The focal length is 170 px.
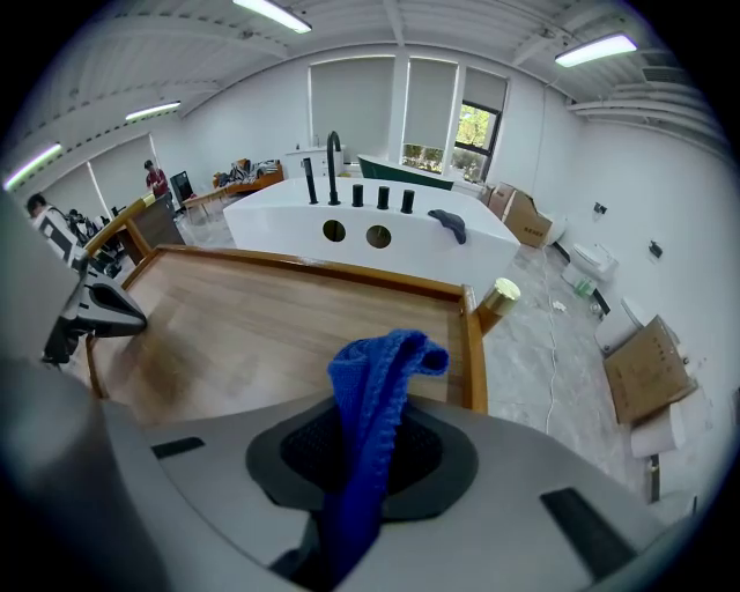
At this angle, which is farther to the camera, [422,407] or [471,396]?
[471,396]

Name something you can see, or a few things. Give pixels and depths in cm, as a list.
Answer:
- cloth [377, 371]: 7.7 cm
- white counter [370, 238]: 73.4 cm

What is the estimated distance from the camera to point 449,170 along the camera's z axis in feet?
8.739

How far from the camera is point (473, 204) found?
859 mm

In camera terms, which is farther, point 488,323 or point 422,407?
point 488,323

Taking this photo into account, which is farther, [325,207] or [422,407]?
[325,207]

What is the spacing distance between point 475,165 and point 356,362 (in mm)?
4204

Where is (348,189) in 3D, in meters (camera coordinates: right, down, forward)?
(-0.095, -0.653, 0.867)

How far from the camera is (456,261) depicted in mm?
697

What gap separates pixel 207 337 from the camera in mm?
146

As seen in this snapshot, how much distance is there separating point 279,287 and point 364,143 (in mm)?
3974

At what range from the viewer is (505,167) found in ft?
7.003

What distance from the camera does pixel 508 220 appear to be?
1.867 m

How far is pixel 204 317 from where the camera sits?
0.529 ft

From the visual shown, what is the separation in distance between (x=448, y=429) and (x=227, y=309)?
222 millimetres

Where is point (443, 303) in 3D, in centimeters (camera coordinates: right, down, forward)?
(7.9, -0.3, 17.0)

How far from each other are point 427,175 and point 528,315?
1.859 metres

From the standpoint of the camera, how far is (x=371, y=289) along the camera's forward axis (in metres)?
0.182
